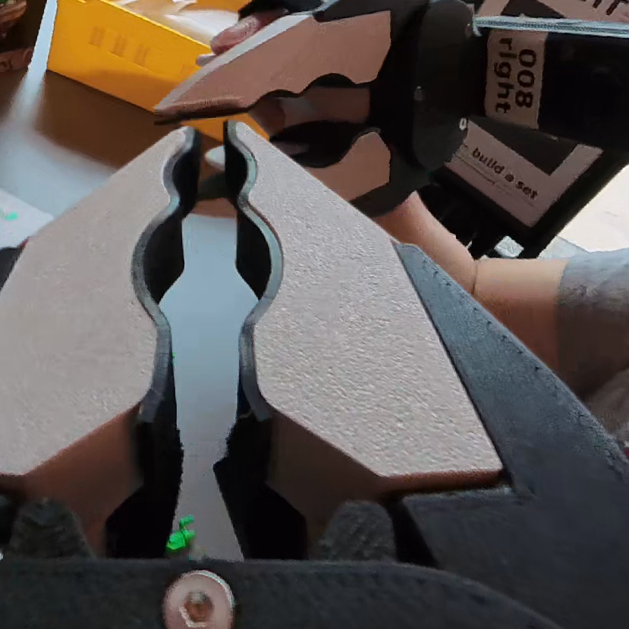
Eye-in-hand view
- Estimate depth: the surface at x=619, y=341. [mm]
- 419 millimeters
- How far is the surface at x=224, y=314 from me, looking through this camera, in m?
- 0.500 meters
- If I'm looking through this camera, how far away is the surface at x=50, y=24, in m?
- 0.598 meters
